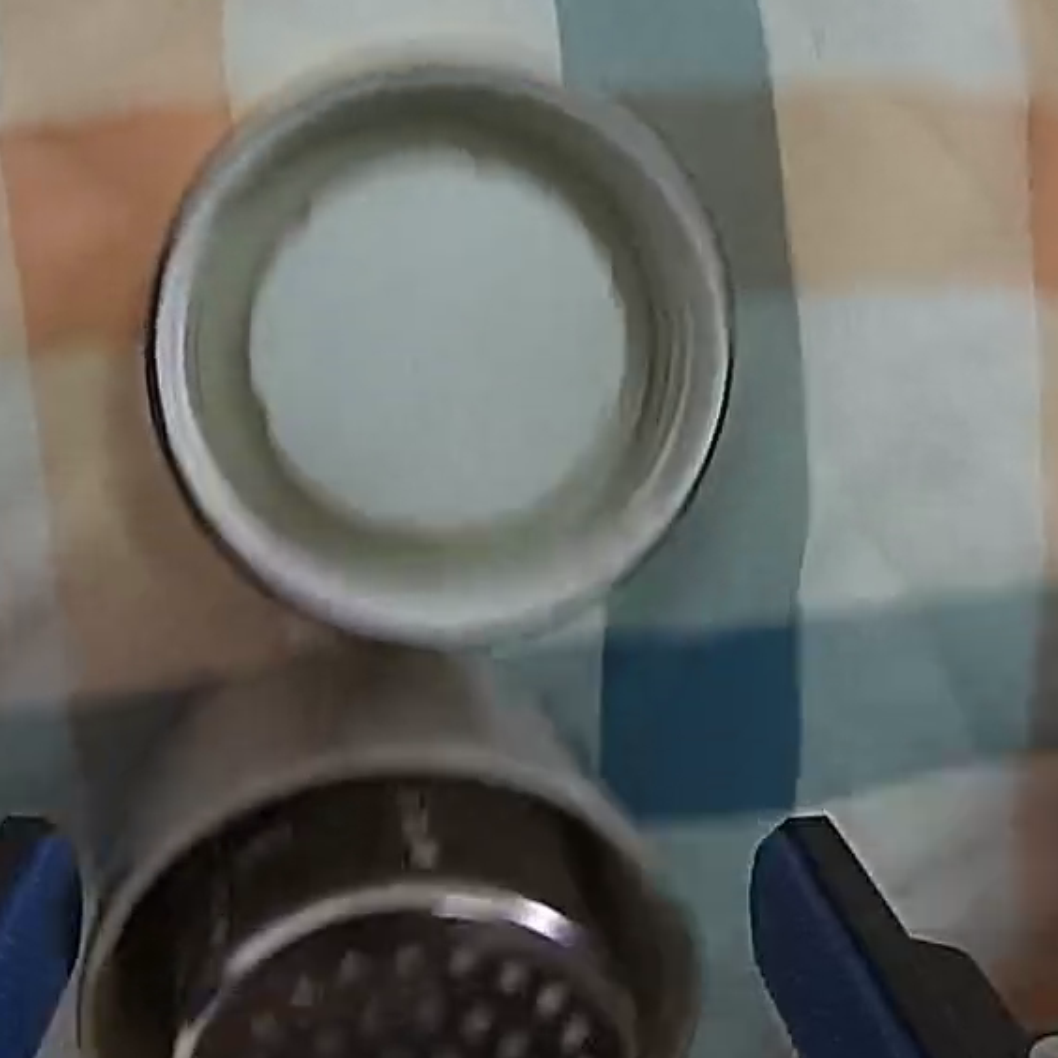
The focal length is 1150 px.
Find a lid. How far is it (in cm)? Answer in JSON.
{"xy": [439, 346], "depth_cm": 14.8}
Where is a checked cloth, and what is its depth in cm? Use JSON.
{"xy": [944, 299], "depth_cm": 16.1}
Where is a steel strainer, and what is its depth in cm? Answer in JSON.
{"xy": [392, 972], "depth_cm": 8.7}
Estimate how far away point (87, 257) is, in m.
0.145
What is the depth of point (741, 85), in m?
0.153
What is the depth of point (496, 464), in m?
0.151
